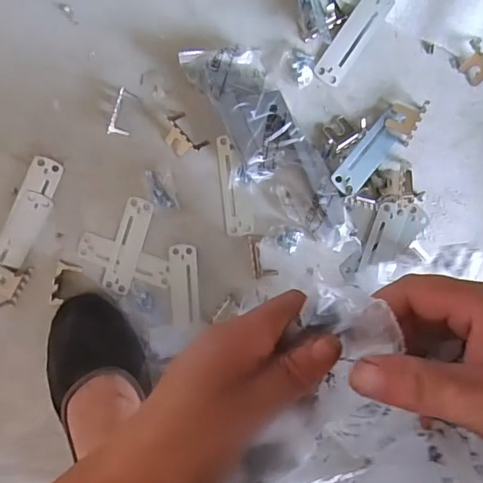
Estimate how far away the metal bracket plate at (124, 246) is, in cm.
46.3
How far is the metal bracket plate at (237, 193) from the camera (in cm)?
45.6
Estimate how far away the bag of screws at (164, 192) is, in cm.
45.6
